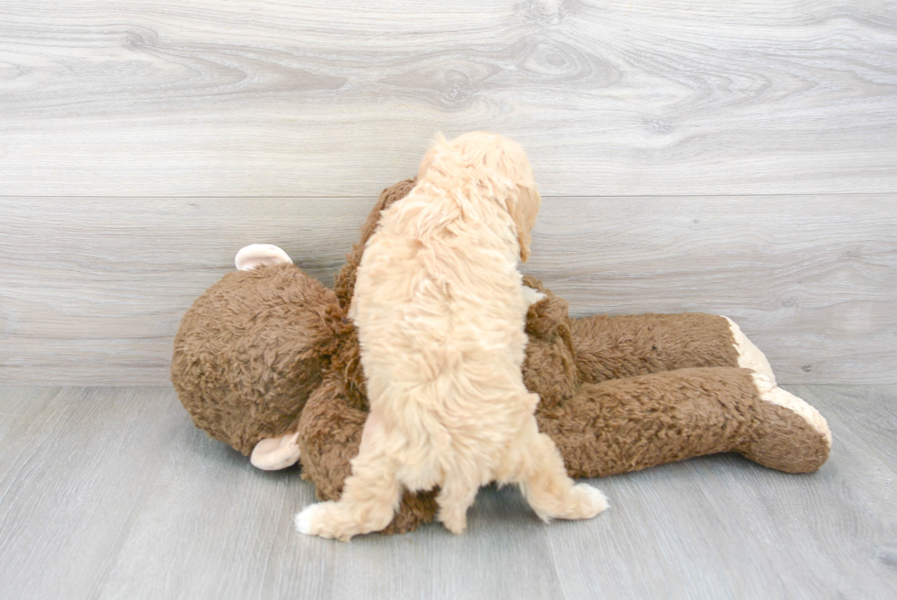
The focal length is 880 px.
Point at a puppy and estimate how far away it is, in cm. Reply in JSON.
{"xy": [449, 349], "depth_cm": 67.6}
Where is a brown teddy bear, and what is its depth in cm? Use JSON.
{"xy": [574, 367], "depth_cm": 83.2}
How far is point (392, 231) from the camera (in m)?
0.722
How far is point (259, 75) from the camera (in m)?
0.836
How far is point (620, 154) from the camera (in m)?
0.878
